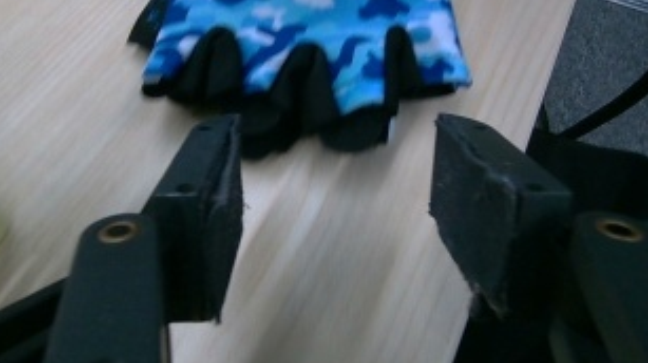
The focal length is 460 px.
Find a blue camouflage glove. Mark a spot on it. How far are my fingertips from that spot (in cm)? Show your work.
Where the fingertips would meet: pixel (341, 146), depth ≈ 11.4 cm
Blue camouflage glove: pixel (296, 26), depth ≈ 13.1 cm
Ahead = object depth - fingertip depth = 13.1 - 11.4 = 1.7 cm
Right of the fingertips ≈ -1.1 cm
Down from the fingertips ≈ -3.3 cm
Straight-line distance = √(ahead² + right² + down²) = √(1.7² + (-1.1)² + (-3.3)²) = 3.9 cm
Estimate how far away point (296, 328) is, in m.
0.11
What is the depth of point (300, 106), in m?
0.13
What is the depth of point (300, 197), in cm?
12.9
